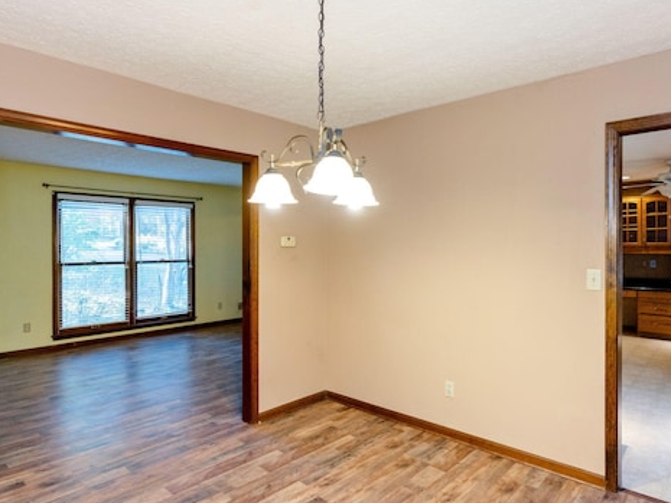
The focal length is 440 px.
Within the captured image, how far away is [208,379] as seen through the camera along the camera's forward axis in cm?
484

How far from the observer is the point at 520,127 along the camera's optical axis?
9.42 feet

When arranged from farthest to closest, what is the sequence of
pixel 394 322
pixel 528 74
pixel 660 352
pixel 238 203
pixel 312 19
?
pixel 238 203
pixel 660 352
pixel 394 322
pixel 528 74
pixel 312 19

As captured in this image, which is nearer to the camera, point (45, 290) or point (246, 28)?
point (246, 28)

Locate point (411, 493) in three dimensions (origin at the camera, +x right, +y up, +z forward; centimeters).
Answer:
(45, -141, 258)

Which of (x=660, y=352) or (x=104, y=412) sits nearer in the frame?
(x=104, y=412)

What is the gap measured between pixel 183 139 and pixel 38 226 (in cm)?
411

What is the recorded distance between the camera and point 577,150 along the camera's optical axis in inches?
103

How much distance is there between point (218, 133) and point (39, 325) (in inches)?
176

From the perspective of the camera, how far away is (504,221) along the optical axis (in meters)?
2.95

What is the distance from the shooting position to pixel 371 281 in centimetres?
382

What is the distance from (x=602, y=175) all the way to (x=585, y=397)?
1343 mm

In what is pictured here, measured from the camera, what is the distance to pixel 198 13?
207cm

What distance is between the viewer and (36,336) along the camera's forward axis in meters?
6.10

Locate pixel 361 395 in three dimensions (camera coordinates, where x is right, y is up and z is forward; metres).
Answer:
(0.24, -1.27, 3.93)

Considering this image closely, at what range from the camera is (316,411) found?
3888 millimetres

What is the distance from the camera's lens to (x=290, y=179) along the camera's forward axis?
3.89 meters

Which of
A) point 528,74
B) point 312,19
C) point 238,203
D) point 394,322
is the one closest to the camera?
point 312,19

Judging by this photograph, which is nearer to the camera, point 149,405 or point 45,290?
point 149,405

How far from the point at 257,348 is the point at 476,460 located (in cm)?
184

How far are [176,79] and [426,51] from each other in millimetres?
1601

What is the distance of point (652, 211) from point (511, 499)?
20.0ft

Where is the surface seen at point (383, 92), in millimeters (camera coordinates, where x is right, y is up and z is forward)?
(339, 1112, 3072)
